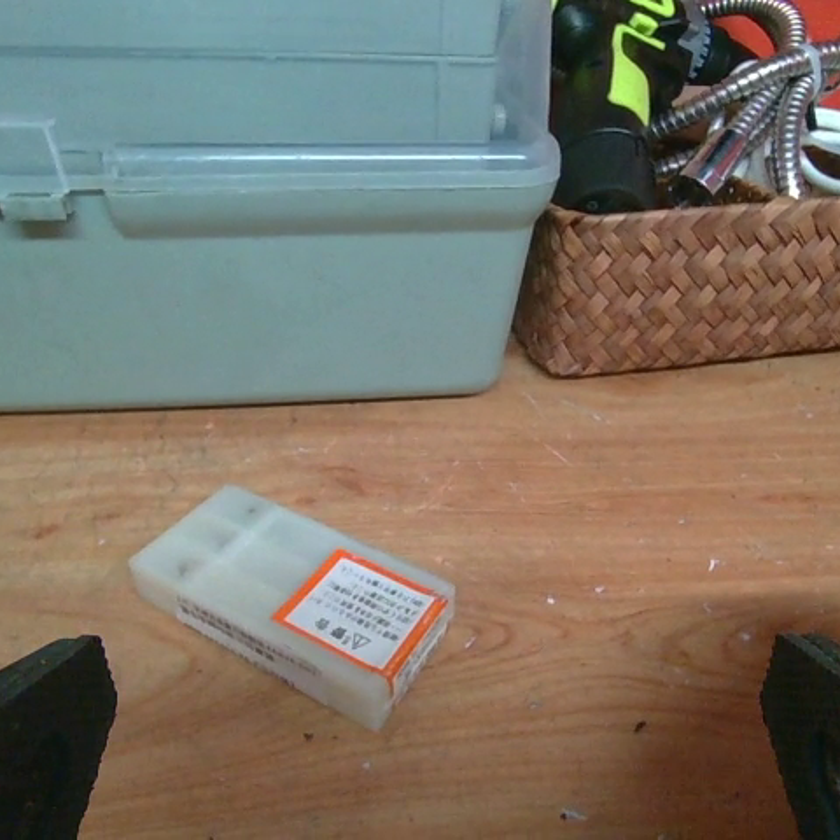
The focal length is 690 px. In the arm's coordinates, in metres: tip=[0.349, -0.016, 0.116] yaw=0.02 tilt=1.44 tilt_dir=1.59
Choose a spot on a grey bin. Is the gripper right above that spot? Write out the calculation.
Grey bin: at (193, 263)
Where the gripper would land: below the picture
Error right in the picture ≈ -0.095 m
Error up in the picture ≈ 0.194 m
Picture right, in the arm's axes = (cos(yaw), sin(yaw)) = (cos(0.02), sin(0.02)) = (1.000, 0.020)
Picture up, in the arm's axes = (-sin(yaw), cos(yaw)) = (-0.020, 1.000)
Move = error right × picture right + error up × picture up = -0.095 × (1.000, 0.020) + 0.194 × (-0.020, 1.000) = (-0.099, 0.192) m
Target = tip + move = (0.349, -0.016) + (-0.099, 0.192) = (0.250, 0.176) m
Length of the move = √((-0.099)² + 0.192²) = 0.216 m
Lined up (within 0.02 m)? 0.216 ≥ 0.02, so no
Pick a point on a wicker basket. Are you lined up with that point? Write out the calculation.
Wicker basket: at (753, 280)
Where the gripper would land: below the picture
Error right in the picture ≈ 0.152 m
Error up in the picture ≈ 0.252 m
Picture right, in the arm's axes = (cos(yaw), sin(yaw)) = (cos(0.02), sin(0.02)) = (1.000, 0.020)
Picture up, in the arm's axes = (-sin(yaw), cos(yaw)) = (-0.020, 1.000)
Move = error right × picture right + error up × picture up = 0.152 × (1.000, 0.020) + 0.252 × (-0.020, 1.000) = (0.147, 0.255) m
Target = tip + move = (0.349, -0.016) + (0.147, 0.255) = (0.496, 0.239) m
Length of the move = √(0.147² + 0.255²) = 0.294 m
Lined up (within 0.02 m)? 0.294 ≥ 0.02, so no
